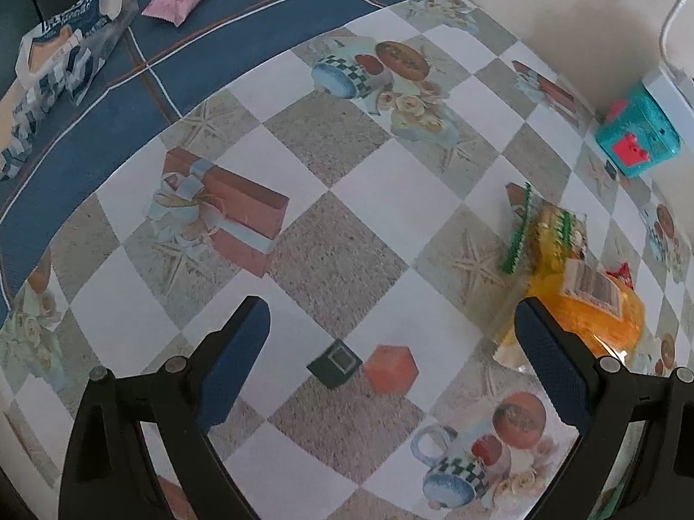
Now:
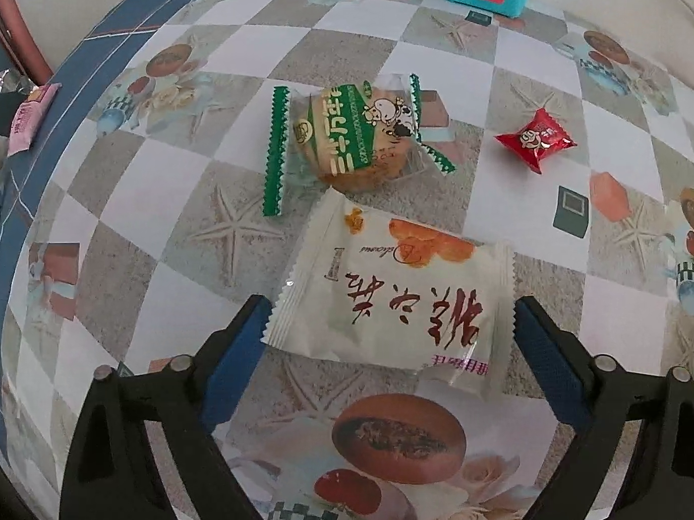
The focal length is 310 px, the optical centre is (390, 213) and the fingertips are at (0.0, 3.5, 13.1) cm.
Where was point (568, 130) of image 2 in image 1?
[632, 279]
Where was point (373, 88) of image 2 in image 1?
[576, 220]
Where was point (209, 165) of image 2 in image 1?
[460, 206]
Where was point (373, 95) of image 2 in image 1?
[574, 225]
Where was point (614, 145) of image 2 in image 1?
[645, 294]
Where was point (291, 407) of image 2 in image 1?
[481, 392]
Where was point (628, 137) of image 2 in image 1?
[653, 291]
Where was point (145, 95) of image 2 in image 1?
[382, 84]
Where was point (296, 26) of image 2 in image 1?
[514, 110]
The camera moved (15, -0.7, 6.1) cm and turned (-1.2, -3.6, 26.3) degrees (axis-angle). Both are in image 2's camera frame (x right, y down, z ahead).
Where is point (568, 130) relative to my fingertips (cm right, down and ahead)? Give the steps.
Match in image 1: (632, 279)
Lens distortion: too large to triangulate
Estimated depth ≈ 16.2 cm
Right of the camera ≈ 10.9 cm
Down from the camera ≈ -5.0 cm
From the fingertips = (right, down, depth) − fingertips = (10.9, -5.0, 16.2) − (0.0, 3.5, 13.1) = (10.9, -8.5, 3.1) cm
Between the fingers? no
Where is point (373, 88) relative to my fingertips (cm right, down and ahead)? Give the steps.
Match in image 1: (576, 220)
Lens distortion: too large to triangulate
Estimated depth ≈ 13.7 cm
Right of the camera ≈ -0.8 cm
Down from the camera ≈ -5.9 cm
From the fingertips = (right, down, depth) − fingertips = (-0.8, -5.9, 13.7) − (0.0, 3.5, 13.1) = (-0.8, -9.4, 0.6) cm
Between the fingers? no
